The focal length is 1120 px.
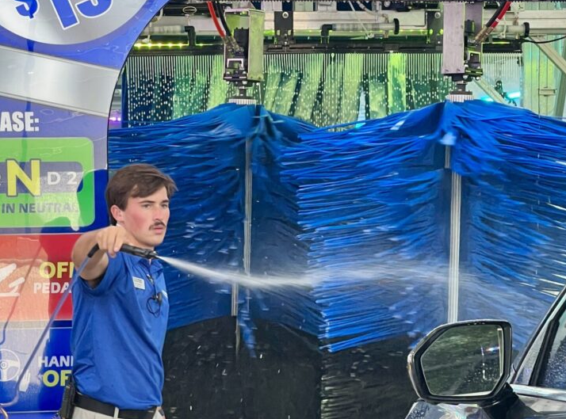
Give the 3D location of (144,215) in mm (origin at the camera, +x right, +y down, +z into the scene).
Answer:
(-481, 19, 3880)

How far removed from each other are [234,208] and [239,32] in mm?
939

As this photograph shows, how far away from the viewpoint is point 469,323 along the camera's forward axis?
8.37 ft

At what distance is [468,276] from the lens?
5.47 m

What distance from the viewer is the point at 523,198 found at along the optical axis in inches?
212

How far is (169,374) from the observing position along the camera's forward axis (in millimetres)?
5825

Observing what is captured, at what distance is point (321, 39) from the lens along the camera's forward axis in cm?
653

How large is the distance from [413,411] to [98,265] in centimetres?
114

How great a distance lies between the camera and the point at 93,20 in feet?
12.4

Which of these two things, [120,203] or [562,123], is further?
[562,123]

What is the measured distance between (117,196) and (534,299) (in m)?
2.43

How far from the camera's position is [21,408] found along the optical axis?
3.82 m

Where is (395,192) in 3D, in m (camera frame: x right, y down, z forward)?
(0.56, -0.09, 5.48)

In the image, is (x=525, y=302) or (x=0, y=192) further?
(x=525, y=302)

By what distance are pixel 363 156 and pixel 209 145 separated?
81 cm

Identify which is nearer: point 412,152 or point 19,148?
point 19,148

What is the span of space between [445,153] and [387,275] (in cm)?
66

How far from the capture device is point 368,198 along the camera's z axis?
5.50m

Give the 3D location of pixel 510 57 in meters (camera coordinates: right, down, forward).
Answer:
(1.50, -1.01, 7.40)

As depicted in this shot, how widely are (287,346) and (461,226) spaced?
1086 millimetres

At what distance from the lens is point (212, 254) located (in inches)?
229
